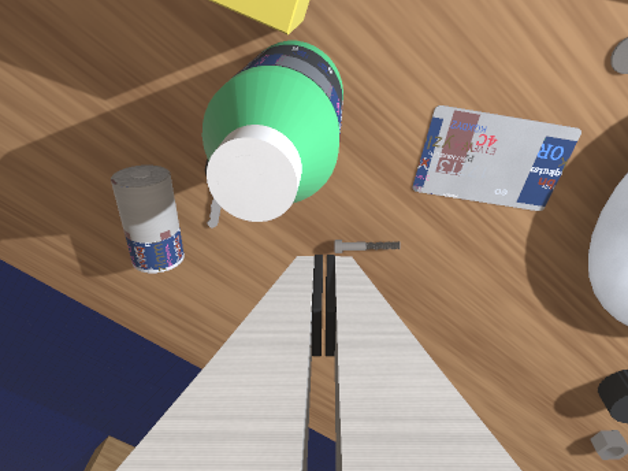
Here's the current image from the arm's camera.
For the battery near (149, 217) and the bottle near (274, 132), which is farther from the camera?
battery
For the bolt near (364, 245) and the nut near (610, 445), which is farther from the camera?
nut
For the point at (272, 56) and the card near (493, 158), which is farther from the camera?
card near (493, 158)
